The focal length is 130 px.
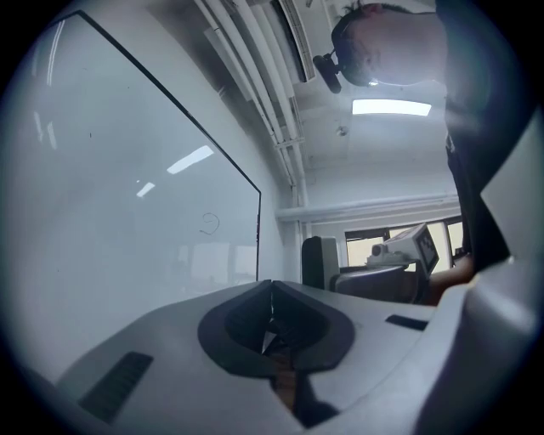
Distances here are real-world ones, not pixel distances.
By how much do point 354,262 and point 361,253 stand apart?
24.9 cm

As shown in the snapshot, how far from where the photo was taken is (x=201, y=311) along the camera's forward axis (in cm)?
6.1

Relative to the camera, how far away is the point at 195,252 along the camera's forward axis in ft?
1.144

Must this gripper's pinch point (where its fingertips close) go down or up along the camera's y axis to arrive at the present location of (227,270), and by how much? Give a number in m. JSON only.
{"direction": "down", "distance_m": 0.155}

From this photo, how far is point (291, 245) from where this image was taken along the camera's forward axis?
2.439 m

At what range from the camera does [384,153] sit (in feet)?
7.125

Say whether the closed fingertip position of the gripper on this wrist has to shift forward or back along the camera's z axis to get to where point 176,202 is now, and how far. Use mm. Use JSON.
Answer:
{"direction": "forward", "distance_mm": 196}

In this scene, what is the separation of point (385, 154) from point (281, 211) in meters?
2.771

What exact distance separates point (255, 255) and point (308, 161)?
8.017 ft

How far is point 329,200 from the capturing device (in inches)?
92.46

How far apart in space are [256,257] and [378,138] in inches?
121.06

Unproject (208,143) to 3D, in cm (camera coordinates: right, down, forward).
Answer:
(-25.1, -29.4, 43.2)

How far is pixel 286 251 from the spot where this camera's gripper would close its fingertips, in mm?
2423

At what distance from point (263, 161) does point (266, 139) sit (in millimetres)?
599

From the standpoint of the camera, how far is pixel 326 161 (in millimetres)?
2641

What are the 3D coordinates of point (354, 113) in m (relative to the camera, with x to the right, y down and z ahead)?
(1.017, -1.309, 1.178)

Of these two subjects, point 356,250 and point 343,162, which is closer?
point 356,250

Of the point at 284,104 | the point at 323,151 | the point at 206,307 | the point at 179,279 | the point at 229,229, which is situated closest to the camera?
the point at 206,307

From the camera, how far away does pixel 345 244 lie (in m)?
2.179

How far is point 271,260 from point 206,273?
4.844 feet

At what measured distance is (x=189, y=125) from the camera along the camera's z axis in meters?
0.342

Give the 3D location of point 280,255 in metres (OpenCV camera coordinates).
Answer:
(0.148, 0.676, 2.244)

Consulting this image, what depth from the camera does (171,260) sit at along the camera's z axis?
10.60 inches

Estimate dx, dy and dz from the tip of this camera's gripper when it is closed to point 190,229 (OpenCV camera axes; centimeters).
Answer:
(-25.1, -1.7, 23.3)

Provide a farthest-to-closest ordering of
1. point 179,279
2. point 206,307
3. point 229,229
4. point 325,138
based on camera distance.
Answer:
point 325,138
point 229,229
point 179,279
point 206,307

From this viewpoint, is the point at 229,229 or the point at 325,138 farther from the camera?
the point at 325,138

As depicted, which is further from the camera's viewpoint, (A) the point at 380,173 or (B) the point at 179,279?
(A) the point at 380,173
